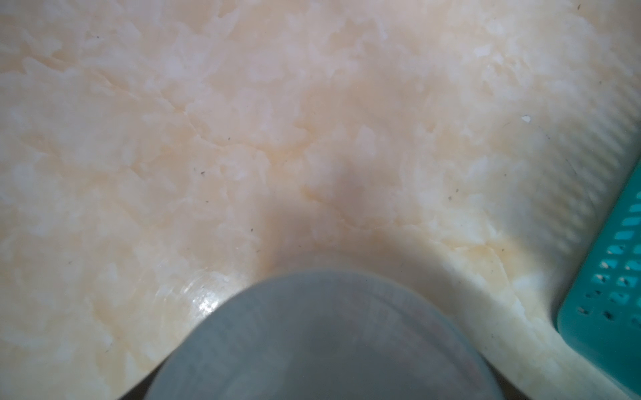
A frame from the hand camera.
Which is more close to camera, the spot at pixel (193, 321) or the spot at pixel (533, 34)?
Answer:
The spot at pixel (193, 321).
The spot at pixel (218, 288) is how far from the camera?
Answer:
13.7 cm.
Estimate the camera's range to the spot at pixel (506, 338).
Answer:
15.1 cm.
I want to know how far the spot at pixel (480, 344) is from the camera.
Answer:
14.9 cm.
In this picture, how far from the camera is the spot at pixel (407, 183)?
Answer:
15.2 cm.
